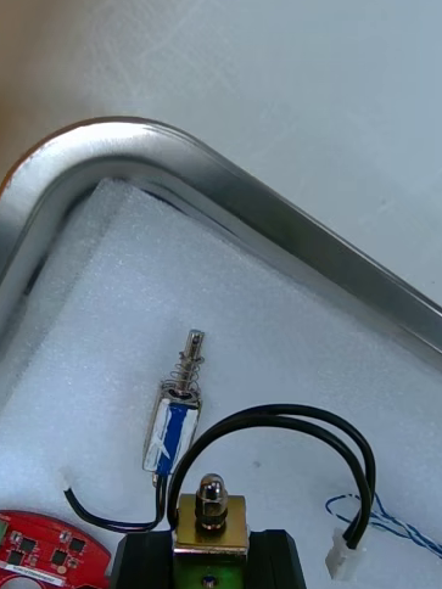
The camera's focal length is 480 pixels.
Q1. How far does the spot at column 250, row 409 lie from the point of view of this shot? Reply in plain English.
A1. That's 0.179 m.

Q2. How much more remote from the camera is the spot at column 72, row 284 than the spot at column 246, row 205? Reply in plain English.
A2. Just about 0.025 m.

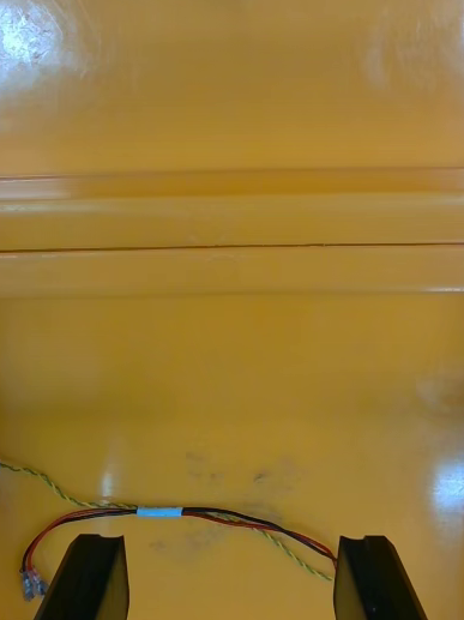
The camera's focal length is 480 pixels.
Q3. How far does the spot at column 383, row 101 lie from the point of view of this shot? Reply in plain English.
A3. That's 0.184 m.

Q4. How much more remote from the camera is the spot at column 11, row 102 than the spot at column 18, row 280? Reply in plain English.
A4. Just about 0.044 m.

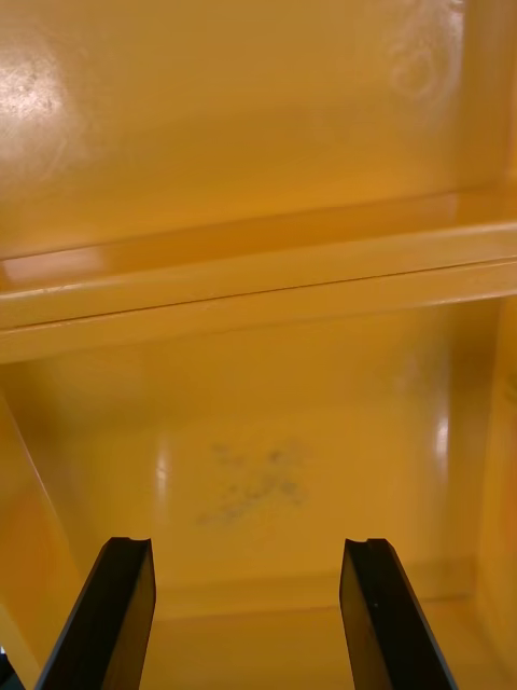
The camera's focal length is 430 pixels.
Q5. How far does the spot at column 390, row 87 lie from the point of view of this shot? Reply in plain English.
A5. That's 0.193 m.

